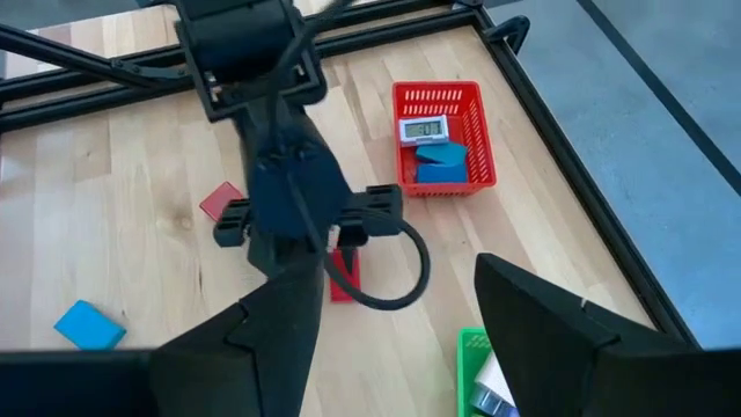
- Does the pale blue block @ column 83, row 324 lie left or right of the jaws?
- left
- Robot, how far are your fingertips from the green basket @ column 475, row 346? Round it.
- 32 cm
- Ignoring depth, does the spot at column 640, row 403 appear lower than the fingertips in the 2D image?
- yes
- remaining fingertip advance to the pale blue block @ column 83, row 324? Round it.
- 23 cm
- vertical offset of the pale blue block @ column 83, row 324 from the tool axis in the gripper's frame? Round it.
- down by 20 cm
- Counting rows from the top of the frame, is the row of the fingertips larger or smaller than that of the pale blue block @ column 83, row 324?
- smaller
